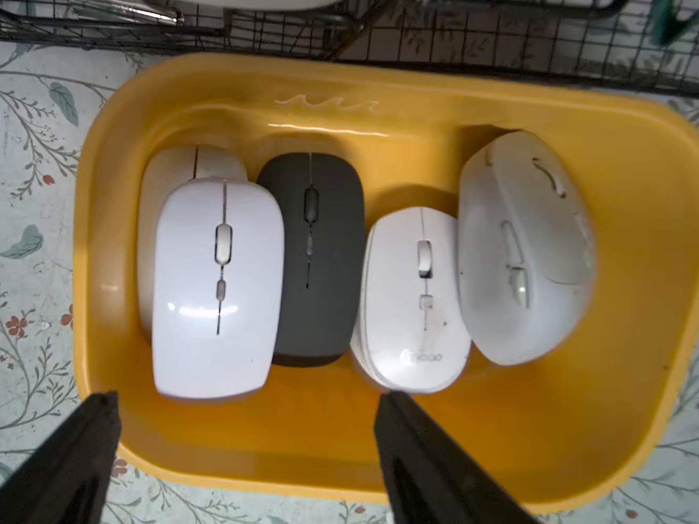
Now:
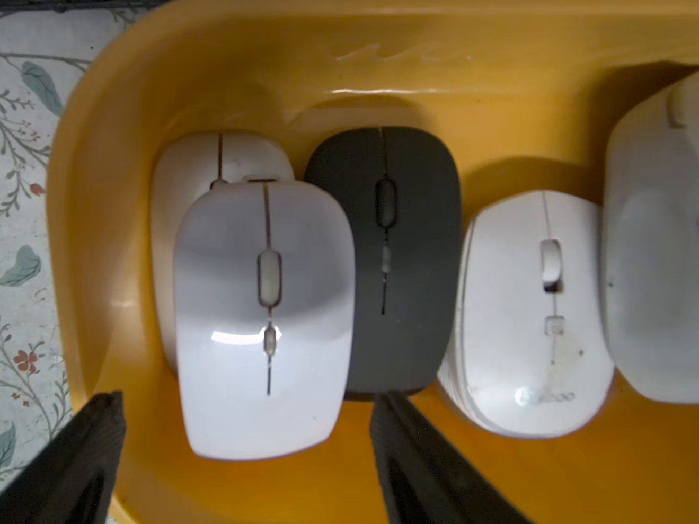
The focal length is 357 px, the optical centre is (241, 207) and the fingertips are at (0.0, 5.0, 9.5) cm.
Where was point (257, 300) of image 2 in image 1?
[213, 259]
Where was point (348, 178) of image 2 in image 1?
[286, 187]
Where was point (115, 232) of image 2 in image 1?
[114, 215]
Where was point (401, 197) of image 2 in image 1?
[322, 203]
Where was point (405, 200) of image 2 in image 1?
[325, 205]
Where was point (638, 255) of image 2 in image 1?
[475, 251]
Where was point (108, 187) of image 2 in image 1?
[115, 174]
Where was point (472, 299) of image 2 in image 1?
[372, 282]
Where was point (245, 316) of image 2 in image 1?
[203, 271]
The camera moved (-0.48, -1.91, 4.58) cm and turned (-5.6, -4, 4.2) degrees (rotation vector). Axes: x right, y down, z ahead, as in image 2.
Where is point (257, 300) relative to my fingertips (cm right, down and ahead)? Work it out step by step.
Match in image 1: (213, 259)
Lens distortion: small
Corrected for the turn = (213, 259) rotated by (5.6, 4, -4.2) degrees = (241, 225)
Disparity in y = 225 - 300 = -75 px
Pixels from centre = 225 - 207 = 18 px
Depth = (focal length * move down - pixels from centre * move ahead) / disparity = (357 * (-1.91) - 18 * 4.58) / (-75) = (-681.87 - 82.44) / (-75) = -764.31 / (-75) = 10.2 cm
Right of the camera ~ 0.4 cm
Down from the camera ~ 2.5 cm
Offset = (right, down, depth) - fingertips = (0.4, 2.5, 10.2) - (0.0, 5.0, 9.5) = (0.4, -2.5, 0.7) cm
Between the fingers? no
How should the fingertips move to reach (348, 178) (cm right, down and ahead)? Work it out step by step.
Match in image 1: (286, 187)
Lens distortion: small
Corrected for the turn = (286, 187) rotated by (5.6, 4, -4.2) degrees = (309, 147)
Disparity in x = 309 - 348 = -39 px
Pixels from centre = 309 - 241 = 68 px
Depth = (focal length * move right - pixels from centre * move ahead) / disparity = (357 * (-0.48) - 68 * 4.58) / (-39) = (-171.36 - 311.44) / (-39) = -482.8 / (-39) = 12.4 cm
Right of the camera = (x - centre x) * depth / focal length = (348 - 241) * 12.4 / 357 = 3.7 cm
Down from the camera = (y - centre y) * depth / focal length = (178 - 207) * 12.4 / 357 = -1.0 cm
Offset = (right, down, depth) - fingertips = (3.7, -1.0, 12.4) - (0.0, 5.0, 9.5) = (3.7, -6.0, 2.9) cm
Between the fingers? no
